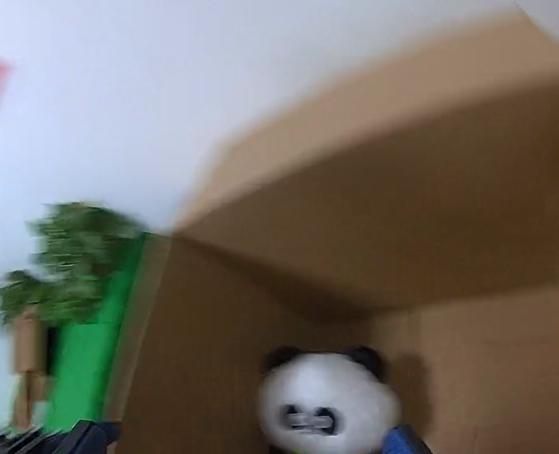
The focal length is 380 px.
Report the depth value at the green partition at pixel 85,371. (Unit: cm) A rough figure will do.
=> I'd estimate 98 cm.
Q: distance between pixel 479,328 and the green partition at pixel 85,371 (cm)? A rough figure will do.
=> It comes to 106 cm.
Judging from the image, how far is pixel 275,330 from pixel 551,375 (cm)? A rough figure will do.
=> Close to 32 cm.
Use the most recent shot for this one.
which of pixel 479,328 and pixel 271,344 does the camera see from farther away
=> pixel 271,344
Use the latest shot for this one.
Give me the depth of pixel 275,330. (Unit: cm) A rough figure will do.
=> Looks like 44 cm.
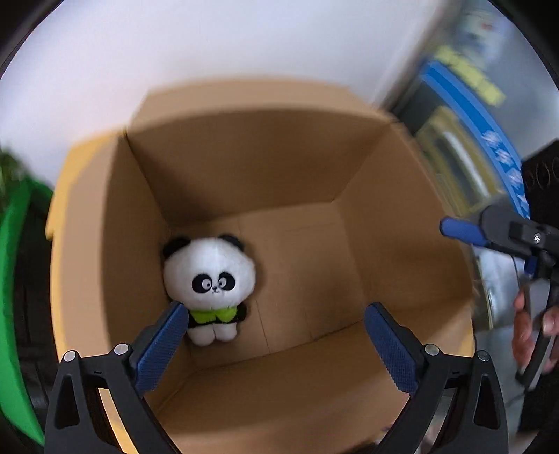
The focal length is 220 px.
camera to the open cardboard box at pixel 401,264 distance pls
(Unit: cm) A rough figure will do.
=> Maybe 38 cm.
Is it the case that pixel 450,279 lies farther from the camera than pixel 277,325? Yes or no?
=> No
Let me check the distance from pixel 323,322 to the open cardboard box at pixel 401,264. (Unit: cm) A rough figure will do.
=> They're about 22 cm apart.
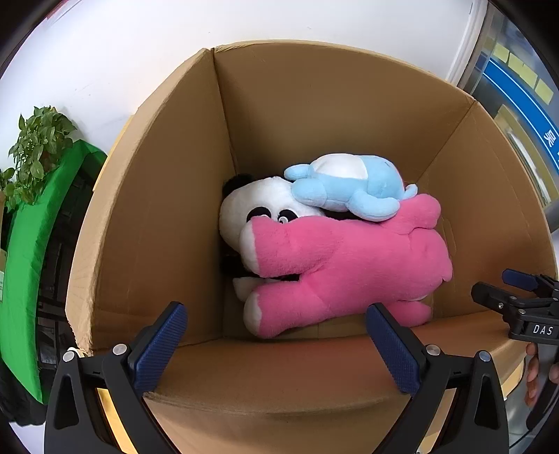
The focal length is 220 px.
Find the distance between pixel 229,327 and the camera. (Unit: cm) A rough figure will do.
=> Roughly 32 cm.
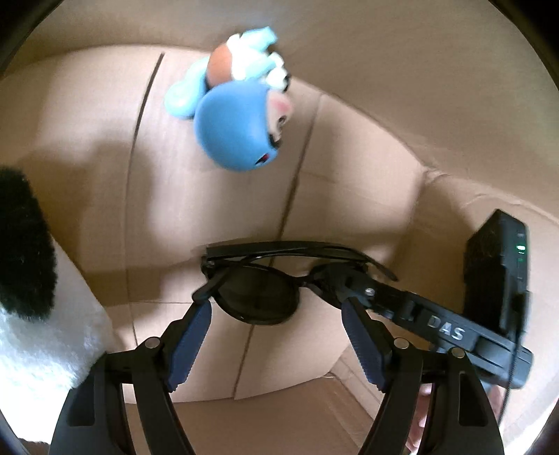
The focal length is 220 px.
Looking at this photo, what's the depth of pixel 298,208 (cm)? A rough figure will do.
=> Approximately 15 cm.
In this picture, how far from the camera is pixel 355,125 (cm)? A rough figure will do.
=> Depth: 15 cm.
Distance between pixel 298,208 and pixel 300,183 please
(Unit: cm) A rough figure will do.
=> I'd say 2 cm.
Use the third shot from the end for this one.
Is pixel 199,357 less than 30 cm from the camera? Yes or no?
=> No
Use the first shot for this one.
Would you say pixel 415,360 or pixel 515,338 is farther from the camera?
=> Pixel 415,360 sits farther back.
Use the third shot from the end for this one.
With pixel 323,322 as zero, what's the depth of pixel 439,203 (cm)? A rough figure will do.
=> About -19 cm.
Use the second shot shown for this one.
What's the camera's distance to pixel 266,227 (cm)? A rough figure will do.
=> It's 51 cm away.
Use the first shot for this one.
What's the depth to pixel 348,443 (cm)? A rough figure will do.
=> Its depth is about 32 cm.
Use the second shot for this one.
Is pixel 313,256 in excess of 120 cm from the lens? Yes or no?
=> No
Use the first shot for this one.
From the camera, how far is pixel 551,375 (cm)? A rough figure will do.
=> It's roughly 28 cm from the lens.
